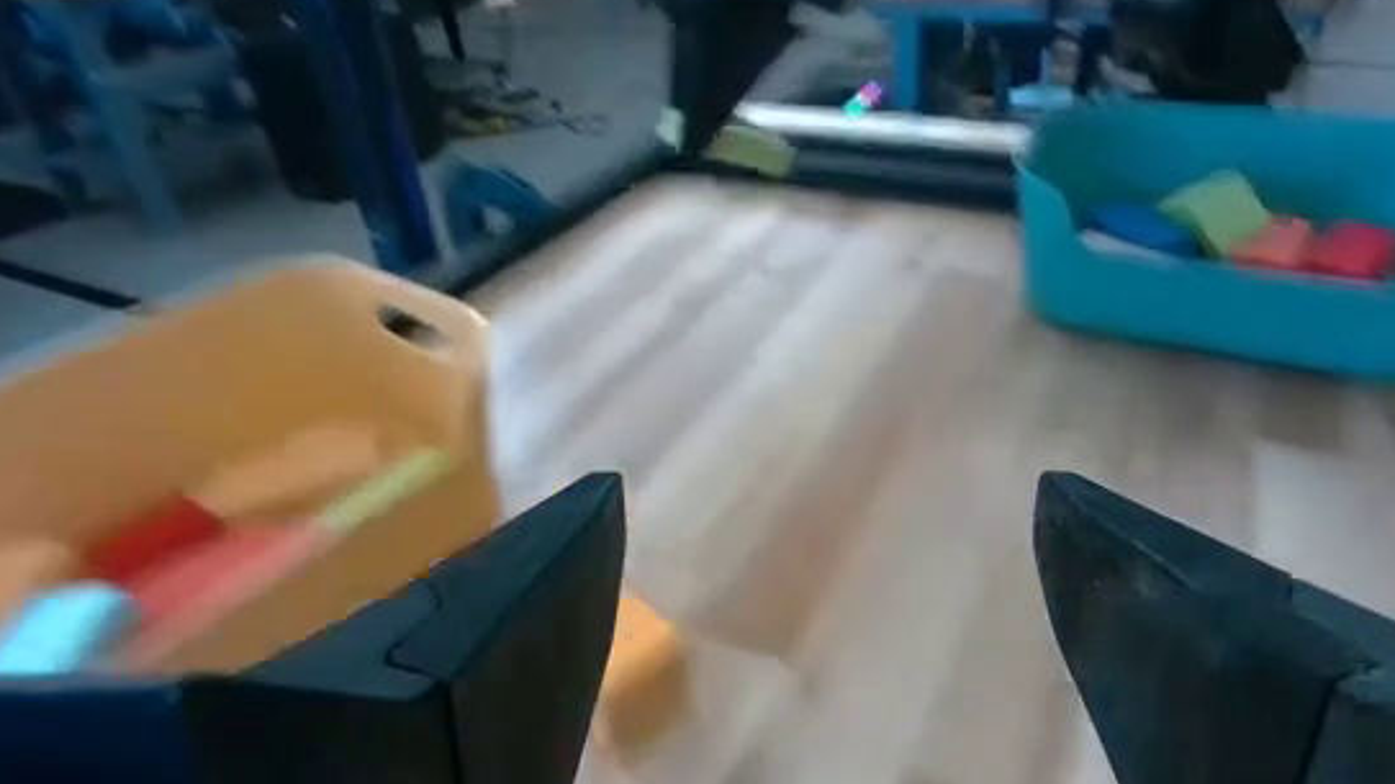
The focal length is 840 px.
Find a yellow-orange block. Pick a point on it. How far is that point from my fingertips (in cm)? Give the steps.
Where the fingertips would meet: pixel (840, 515), depth ≈ 11.0 cm
Yellow-orange block: pixel (646, 672), depth ≈ 23.2 cm
Forward = object depth − fingertip depth = 23.2 − 11.0 = 12.2 cm
Right of the fingertips ≈ -4.3 cm
Down from the fingertips ≈ 6.5 cm
Total distance = √(forward² + right² + down²) = √(12.2² + (-4.3)² + 6.5²) = 14.5 cm
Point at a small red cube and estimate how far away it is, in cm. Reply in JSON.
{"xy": [1355, 250], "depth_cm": 41.3}
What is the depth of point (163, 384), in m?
0.319
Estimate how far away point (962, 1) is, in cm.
142.4
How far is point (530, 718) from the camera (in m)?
0.073
